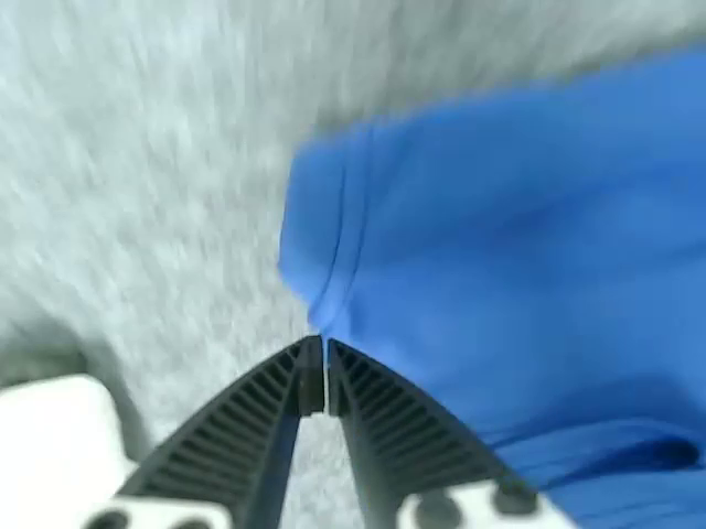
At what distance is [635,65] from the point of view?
158 millimetres

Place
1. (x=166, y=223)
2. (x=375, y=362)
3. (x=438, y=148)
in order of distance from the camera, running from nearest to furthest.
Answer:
(x=375, y=362) → (x=438, y=148) → (x=166, y=223)

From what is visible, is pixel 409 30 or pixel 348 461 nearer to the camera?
pixel 409 30

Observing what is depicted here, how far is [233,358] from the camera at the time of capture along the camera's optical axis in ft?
0.612

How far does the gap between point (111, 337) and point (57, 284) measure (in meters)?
0.028

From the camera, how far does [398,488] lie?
3.20 inches

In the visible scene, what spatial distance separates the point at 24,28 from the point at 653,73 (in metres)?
0.211

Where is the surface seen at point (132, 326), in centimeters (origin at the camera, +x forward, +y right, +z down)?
(18.8, -8.2, 2.3)

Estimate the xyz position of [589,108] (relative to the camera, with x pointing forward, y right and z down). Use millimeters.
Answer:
(158, 75, -49)

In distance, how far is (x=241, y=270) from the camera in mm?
181

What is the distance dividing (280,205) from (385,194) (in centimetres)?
4.0

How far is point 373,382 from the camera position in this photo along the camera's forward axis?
11.2cm

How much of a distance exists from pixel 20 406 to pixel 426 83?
0.179 m

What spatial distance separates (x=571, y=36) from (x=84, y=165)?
17.2cm

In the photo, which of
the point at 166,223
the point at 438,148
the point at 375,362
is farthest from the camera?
the point at 166,223

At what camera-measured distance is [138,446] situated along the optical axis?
0.635 feet

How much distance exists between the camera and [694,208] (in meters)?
0.158

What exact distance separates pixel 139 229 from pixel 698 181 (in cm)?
19.0

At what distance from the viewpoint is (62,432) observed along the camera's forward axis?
0.173 meters

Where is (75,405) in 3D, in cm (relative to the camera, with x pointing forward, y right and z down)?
(17.5, -9.7, 4.9)

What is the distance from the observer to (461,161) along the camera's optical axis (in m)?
0.157

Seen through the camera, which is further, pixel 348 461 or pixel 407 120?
pixel 348 461
